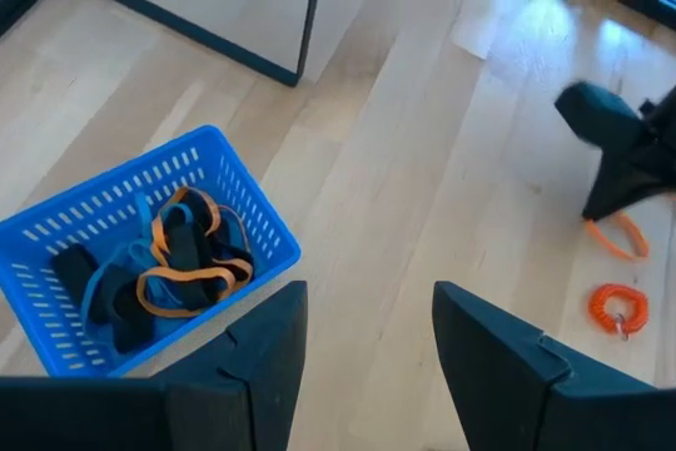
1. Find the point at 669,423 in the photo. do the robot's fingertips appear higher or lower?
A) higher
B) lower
A
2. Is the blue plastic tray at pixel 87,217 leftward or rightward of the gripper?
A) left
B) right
A
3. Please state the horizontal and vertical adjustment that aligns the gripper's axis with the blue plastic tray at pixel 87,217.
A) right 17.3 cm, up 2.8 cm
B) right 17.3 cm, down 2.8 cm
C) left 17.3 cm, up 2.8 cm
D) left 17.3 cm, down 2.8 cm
D
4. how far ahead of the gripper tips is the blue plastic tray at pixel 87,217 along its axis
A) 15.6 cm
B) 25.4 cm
A
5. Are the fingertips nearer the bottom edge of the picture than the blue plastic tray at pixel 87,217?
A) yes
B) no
A
